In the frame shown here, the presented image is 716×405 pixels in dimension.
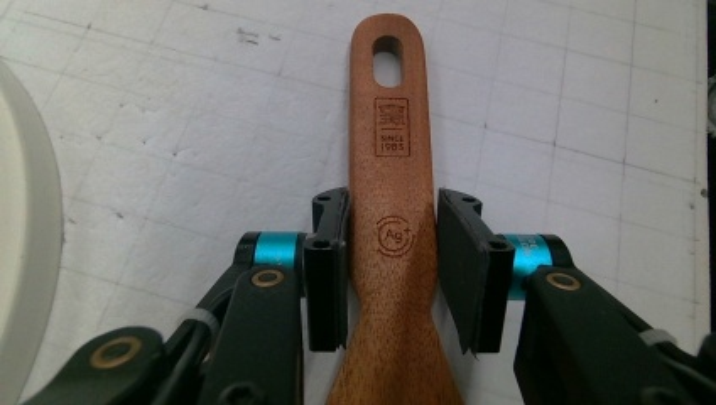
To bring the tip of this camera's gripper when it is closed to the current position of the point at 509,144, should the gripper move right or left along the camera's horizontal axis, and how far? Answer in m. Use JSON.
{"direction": "right", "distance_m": 0.040}

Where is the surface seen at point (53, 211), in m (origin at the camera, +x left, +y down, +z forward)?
(0.091, 0.003, 0.108)

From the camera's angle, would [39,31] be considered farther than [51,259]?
Yes

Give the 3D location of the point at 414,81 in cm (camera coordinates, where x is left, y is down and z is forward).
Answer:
(-1.6, -3.4, 10.3)

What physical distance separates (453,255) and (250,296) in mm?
45

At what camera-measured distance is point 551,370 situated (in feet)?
0.19

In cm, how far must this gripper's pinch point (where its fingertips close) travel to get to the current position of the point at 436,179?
2.1

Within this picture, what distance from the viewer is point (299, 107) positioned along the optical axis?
0.12 meters

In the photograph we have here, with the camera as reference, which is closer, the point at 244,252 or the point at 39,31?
the point at 244,252

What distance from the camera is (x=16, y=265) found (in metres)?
0.10

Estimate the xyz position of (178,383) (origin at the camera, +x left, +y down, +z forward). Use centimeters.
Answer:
(2.6, 2.6, 5.2)

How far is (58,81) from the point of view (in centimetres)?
12.3

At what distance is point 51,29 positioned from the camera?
0.420 feet

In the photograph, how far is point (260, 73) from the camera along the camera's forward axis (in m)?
0.13

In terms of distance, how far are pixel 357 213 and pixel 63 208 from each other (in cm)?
9.2

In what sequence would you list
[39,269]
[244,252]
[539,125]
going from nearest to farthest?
[244,252], [39,269], [539,125]

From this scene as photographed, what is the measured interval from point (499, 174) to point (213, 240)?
9.1 centimetres

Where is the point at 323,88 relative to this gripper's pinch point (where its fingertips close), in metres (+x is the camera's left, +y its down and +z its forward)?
(0.021, -0.046, 0.011)

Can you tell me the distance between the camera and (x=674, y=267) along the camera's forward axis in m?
0.11

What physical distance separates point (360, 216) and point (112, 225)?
0.254 feet

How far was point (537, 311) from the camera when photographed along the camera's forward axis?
6.2 cm

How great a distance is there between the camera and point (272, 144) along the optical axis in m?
0.12

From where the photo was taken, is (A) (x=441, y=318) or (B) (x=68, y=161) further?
(B) (x=68, y=161)

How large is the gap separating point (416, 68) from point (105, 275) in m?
0.11

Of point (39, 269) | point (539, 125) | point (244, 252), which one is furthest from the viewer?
point (539, 125)

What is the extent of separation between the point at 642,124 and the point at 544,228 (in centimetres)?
5.4

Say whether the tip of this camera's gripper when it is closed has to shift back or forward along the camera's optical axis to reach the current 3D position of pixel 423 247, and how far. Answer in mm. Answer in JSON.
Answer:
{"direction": "back", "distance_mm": 24}
